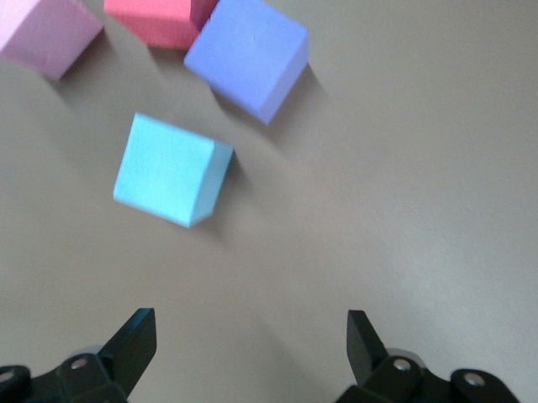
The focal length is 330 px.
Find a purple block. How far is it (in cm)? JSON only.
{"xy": [45, 34], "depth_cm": 24.0}
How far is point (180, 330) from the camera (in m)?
0.301
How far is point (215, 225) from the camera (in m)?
0.286
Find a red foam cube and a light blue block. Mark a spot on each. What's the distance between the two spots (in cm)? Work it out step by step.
Red foam cube: pixel (171, 24), depth ≈ 22.6 cm
Light blue block: pixel (172, 170), depth ≈ 22.0 cm
Gap across the image ≈ 10.2 cm
Depth gap = 22.6 − 22.0 = 0.6 cm
Straight-line distance = √(gap across the image² + depth gap²) = √(10.2² + 0.6²) = 10.2 cm
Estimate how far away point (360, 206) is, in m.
0.272
